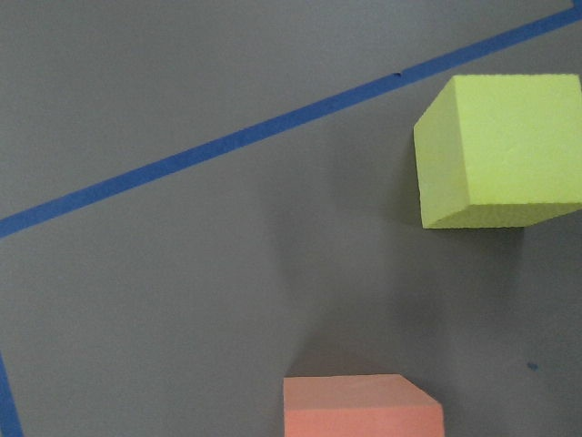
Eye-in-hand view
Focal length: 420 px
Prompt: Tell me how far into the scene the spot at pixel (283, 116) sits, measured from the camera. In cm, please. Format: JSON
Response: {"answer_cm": 25.1}

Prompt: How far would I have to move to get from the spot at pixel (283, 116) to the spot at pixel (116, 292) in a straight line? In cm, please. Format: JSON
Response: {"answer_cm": 13.7}

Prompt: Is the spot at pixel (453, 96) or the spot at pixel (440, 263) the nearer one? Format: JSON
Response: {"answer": "spot at pixel (453, 96)"}

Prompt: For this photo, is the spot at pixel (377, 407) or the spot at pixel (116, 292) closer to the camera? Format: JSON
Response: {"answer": "spot at pixel (377, 407)"}

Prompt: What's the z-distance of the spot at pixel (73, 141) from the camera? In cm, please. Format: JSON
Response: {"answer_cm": 24.4}

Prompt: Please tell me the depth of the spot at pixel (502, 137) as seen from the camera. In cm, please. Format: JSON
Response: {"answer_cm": 18.7}

